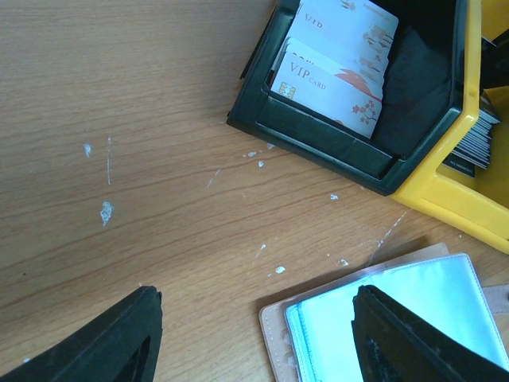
Which direction of camera yaw, right or left, would take the card holder at (421, 105) farther from the middle of the image? left
If the picture stays fixed, which way must the frame move to put the card holder at (421, 105) in the centre, right or left? right
